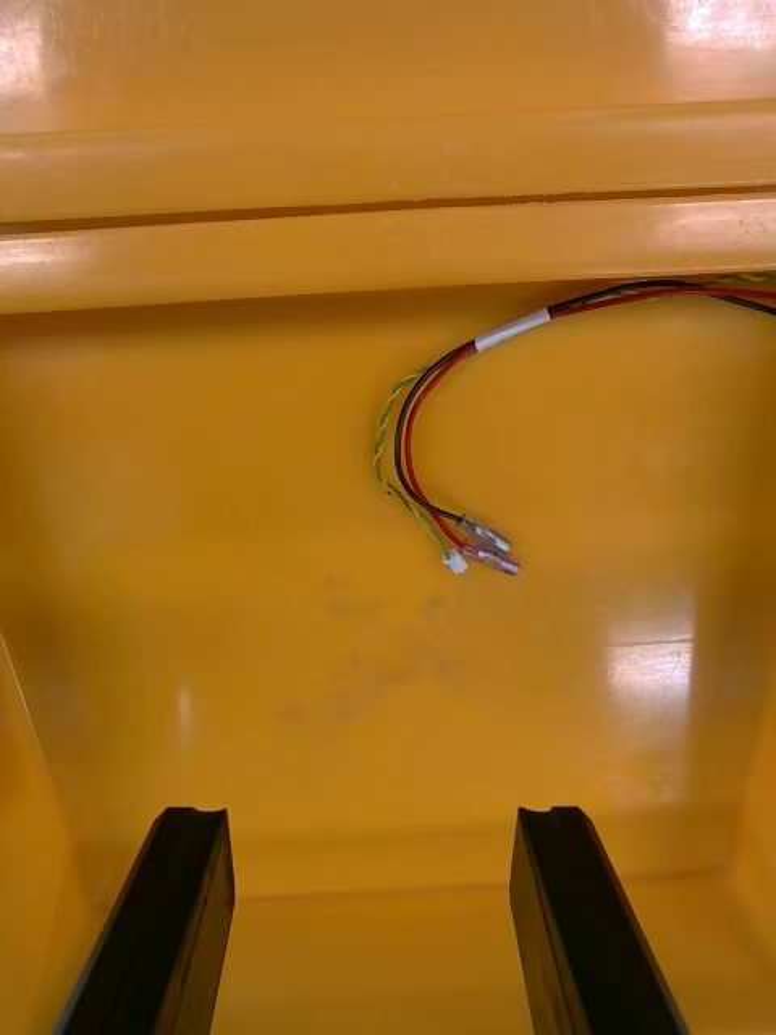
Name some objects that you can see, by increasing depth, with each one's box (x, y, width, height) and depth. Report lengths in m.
- yellow plastic bin: [0, 0, 776, 1035], 0.128 m
- red and black cable: [394, 280, 382, 271], 0.224 m

